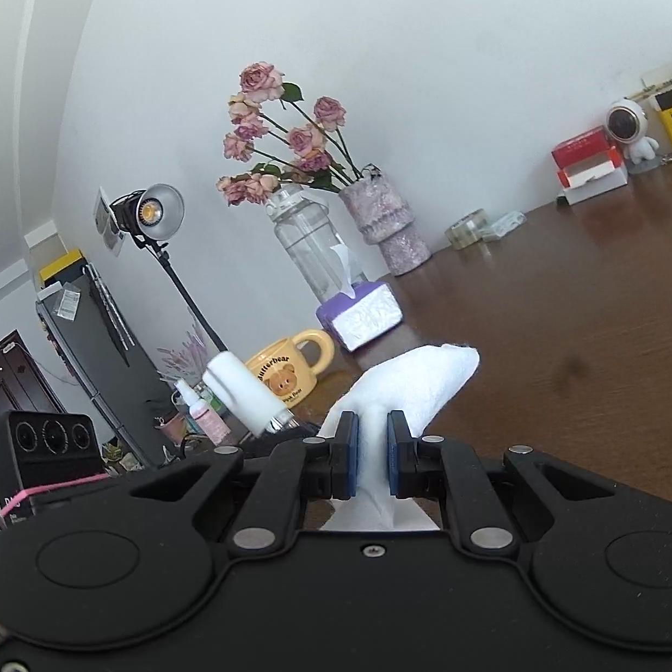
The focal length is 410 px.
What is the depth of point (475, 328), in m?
0.425
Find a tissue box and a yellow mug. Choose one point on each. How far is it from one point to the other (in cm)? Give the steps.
Tissue box: at (364, 318), depth ≈ 57.8 cm
Yellow mug: at (290, 370), depth ≈ 53.7 cm
Offset across the image ≈ 12.1 cm
Depth offset = 57.8 - 53.7 = 4.1 cm
Distance = √(offset across the image² + depth offset²) = √(12.1² + 4.1²) = 12.8 cm
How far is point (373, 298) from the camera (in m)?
0.577
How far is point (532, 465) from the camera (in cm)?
8.1
